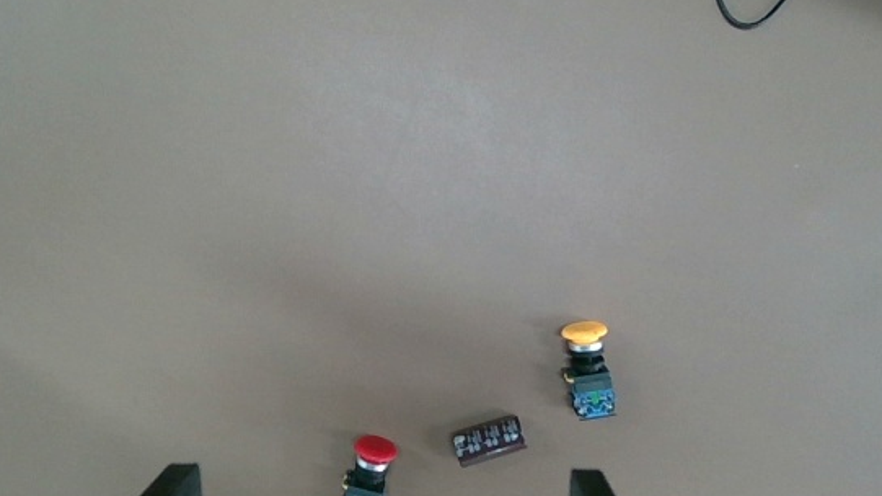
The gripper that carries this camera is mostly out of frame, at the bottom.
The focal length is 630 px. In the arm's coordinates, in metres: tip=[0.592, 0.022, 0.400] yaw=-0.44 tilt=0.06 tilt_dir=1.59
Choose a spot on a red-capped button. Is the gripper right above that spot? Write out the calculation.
Red-capped button: at (375, 449)
Going straight down, the gripper lands at: (429, 295)
Gap right in the picture ≈ -0.048 m
Gap up in the picture ≈ -0.134 m
Picture right, in the arm's axes = (cos(yaw), sin(yaw)) = (cos(-0.44), sin(-0.44)) = (0.905, -0.426)
Picture up, in the arm's axes = (-sin(yaw), cos(yaw)) = (0.426, 0.905)
Move = gap right × picture right + gap up × picture up = -0.048 × (0.905, -0.426) + (-0.134) × (0.426, 0.905) = (-0.101, -0.101) m
Goal = tip + move = (0.592, 0.022) + (-0.101, -0.101) = (0.491, -0.079) m
Distance to move = √((-0.101)² + (-0.101)²) = 0.143 m
Lined up (within 0.02 m)? 0.143 ≥ 0.02, so no
